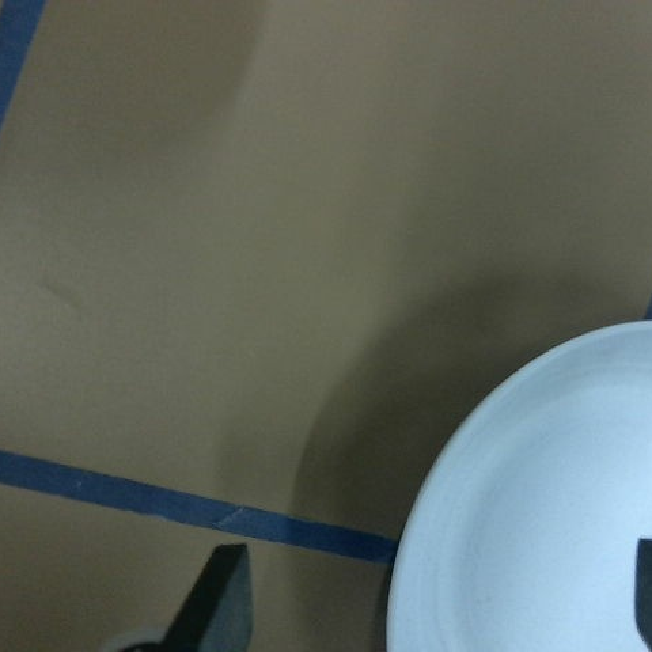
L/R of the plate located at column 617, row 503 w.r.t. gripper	right
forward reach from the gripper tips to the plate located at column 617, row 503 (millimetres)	115
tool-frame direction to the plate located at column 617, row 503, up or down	down
